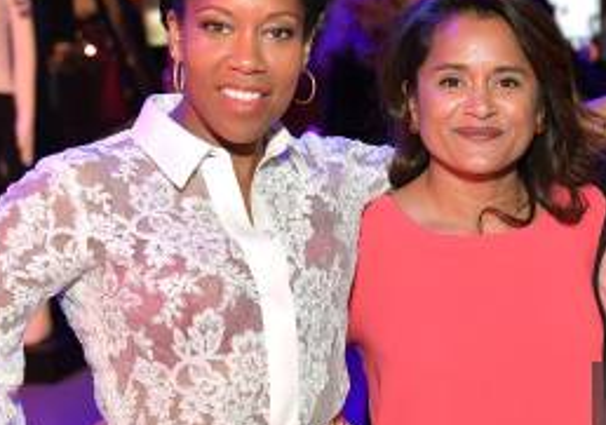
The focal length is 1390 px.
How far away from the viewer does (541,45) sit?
6.95ft

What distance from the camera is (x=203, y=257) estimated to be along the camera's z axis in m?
1.64

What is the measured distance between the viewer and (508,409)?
2.00 m

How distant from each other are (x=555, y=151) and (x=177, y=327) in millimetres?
794

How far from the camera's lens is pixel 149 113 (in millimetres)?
1744

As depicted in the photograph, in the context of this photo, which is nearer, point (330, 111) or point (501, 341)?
point (501, 341)

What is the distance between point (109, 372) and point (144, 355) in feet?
0.19

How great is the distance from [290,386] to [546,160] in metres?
0.69

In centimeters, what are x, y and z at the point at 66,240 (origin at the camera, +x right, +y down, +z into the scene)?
(-26, 3, 161)

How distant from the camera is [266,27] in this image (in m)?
1.71

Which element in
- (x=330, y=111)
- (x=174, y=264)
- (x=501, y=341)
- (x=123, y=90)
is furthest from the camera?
(x=123, y=90)

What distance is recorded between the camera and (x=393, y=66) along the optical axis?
2.22 metres

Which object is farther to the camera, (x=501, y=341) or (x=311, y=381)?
(x=501, y=341)

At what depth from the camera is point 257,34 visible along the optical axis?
1.71 m

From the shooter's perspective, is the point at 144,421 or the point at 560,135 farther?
the point at 560,135

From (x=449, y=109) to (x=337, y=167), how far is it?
9.5 inches

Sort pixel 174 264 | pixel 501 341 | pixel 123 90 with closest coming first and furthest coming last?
pixel 174 264, pixel 501 341, pixel 123 90

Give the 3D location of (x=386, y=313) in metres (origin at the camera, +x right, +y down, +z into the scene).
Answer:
(0.12, 0.15, 2.02)

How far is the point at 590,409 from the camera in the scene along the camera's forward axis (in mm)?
2000

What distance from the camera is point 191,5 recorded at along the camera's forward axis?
5.69 ft

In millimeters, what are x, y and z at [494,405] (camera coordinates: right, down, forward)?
(277, 280, 1994)

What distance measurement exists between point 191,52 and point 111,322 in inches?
13.6

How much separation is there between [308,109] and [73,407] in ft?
8.25
